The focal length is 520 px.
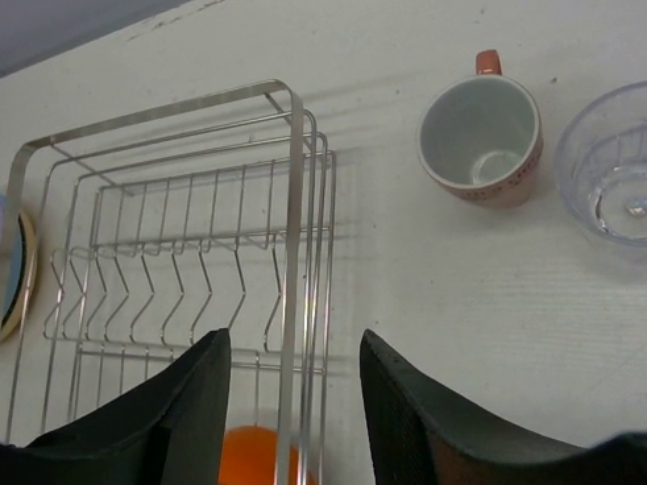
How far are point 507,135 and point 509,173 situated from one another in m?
0.067

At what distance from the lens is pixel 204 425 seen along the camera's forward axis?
4.10 inches

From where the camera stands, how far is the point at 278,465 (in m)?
0.291

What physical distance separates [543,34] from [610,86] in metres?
0.062

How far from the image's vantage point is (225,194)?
485 millimetres

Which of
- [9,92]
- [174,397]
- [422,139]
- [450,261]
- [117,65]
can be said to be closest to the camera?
[174,397]

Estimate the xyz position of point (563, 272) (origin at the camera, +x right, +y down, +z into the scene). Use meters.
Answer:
(0.155, 0.019, 0.343)

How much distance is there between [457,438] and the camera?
2.81 inches

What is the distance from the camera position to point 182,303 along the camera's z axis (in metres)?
0.481

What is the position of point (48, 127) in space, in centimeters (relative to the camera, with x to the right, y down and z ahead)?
(-35.2, -14.7, 64.5)

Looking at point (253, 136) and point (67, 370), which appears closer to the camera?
point (253, 136)

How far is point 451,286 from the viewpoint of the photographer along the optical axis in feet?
1.225

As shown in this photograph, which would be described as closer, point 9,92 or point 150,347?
point 150,347

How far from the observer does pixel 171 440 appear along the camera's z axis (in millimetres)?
78

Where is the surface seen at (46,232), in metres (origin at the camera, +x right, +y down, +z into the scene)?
(-0.332, -0.012, 0.603)

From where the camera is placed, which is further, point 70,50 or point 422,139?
point 70,50

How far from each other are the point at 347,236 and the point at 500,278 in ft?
0.398

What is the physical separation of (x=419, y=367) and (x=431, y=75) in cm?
22.4

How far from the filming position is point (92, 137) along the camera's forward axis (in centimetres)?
59.9

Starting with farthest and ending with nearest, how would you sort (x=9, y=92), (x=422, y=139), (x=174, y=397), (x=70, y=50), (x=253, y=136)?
(x=9, y=92) → (x=70, y=50) → (x=253, y=136) → (x=422, y=139) → (x=174, y=397)

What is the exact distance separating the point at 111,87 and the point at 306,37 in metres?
0.263

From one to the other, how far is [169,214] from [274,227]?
0.129m

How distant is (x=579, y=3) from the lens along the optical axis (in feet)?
1.229
